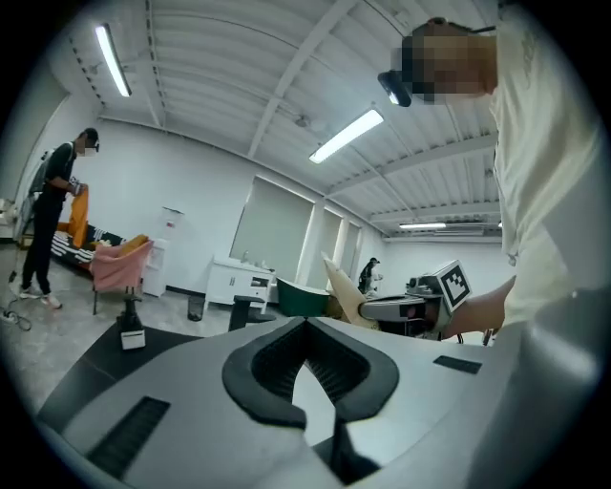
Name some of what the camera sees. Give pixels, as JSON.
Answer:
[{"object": "packet", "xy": [343, 292]}]

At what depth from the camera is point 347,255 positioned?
438.2 centimetres

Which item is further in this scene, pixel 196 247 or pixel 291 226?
pixel 291 226

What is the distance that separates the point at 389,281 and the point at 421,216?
2682mm

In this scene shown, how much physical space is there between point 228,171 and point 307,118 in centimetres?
198.9

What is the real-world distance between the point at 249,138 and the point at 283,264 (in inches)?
106.49

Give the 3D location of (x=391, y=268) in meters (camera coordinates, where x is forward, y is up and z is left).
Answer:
(4.765, -0.864, -3.084)

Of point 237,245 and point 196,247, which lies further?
point 237,245

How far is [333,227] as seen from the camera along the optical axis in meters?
4.09

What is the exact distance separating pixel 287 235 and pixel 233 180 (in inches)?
65.77

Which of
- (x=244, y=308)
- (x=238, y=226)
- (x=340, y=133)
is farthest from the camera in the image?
(x=238, y=226)

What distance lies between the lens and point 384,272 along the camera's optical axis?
196.11 inches

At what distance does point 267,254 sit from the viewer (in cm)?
309.9

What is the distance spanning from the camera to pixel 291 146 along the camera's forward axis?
231.0 cm

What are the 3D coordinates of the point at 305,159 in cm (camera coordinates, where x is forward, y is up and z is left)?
(262.9, 169.5, 3.5)

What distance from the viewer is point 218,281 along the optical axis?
199.3 cm

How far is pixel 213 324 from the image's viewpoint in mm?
1616

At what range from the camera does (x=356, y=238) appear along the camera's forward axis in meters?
4.59
